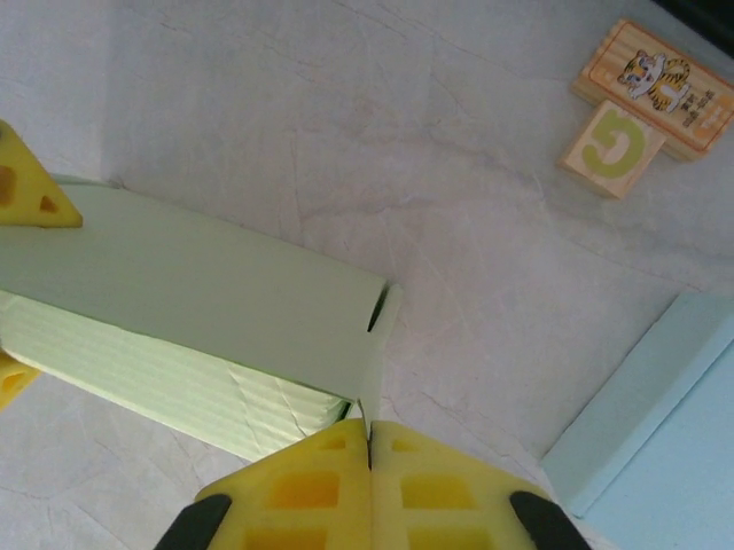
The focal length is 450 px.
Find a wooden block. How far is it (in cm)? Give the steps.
Position in the image: (615, 146)
Edges: (583, 129), (641, 171)
Size in the image = sqrt((641 - 583)^2 + (171 - 129)^2) = 72 px
True size ≈ 2.9 cm
Distance = focal length * true size / size in the image = 450 * 2.9 / 72 = 18.1 cm
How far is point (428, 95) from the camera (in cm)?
20.5
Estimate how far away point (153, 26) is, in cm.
21.7
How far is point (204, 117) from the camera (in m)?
0.218
